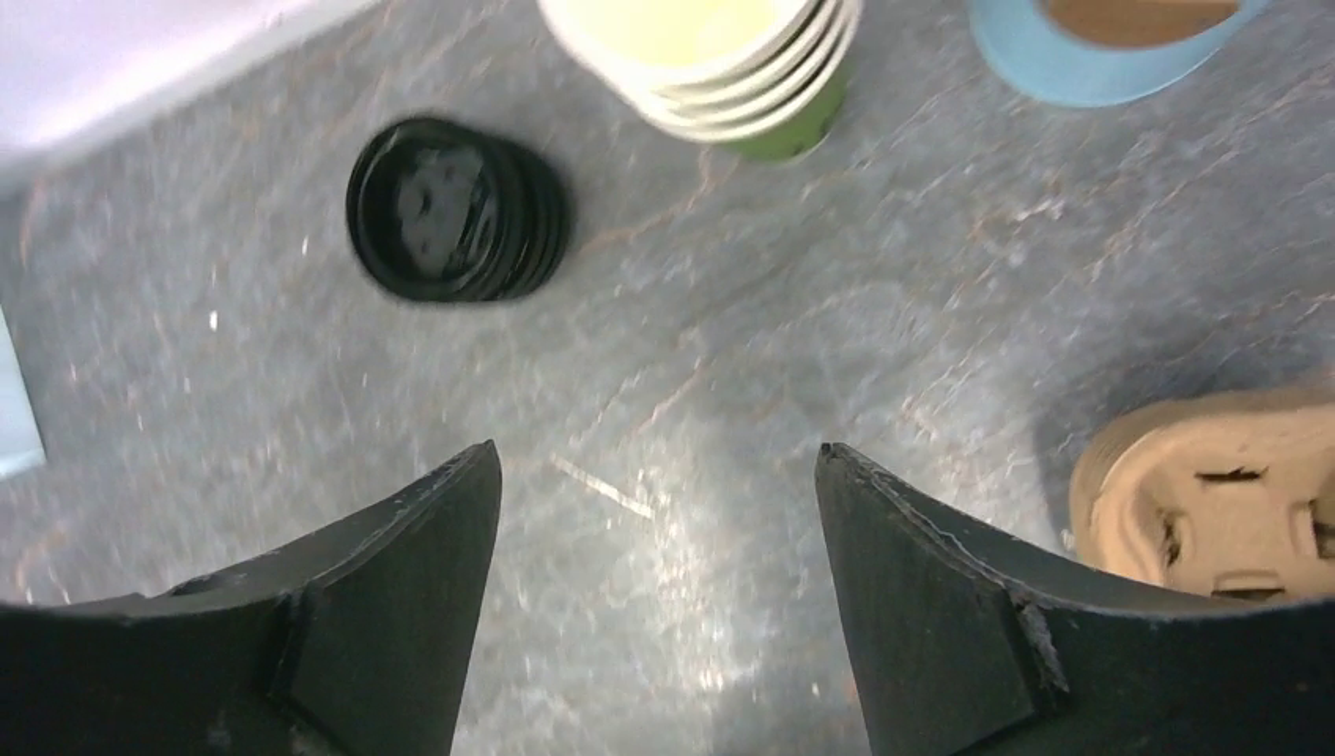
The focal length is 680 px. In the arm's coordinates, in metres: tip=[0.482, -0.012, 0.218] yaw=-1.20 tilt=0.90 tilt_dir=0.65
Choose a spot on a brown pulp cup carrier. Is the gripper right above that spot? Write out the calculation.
Brown pulp cup carrier: at (1203, 481)
Where the gripper would land: (795, 399)
Error right in the image ≈ 0.158 m
Error up in the image ≈ -0.024 m
Image right, in the arm's axes = (cos(yaw), sin(yaw)) = (cos(-1.20), sin(-1.20)) = (0.362, -0.932)
Image up, in the arm's axes = (-sin(yaw), cos(yaw)) = (0.932, 0.362)
Move = error right * image right + error up * image up = 0.158 * (0.362, -0.932) + (-0.024) * (0.932, 0.362) = (0.035, -0.156) m
Target = tip + move = (0.482, -0.012) + (0.035, -0.156) = (0.517, -0.168) m
Length of the move = sqrt(0.035^2 + (-0.156)^2) = 0.160 m
Lined up (within 0.02 m)? 0.160 >= 0.02, so no
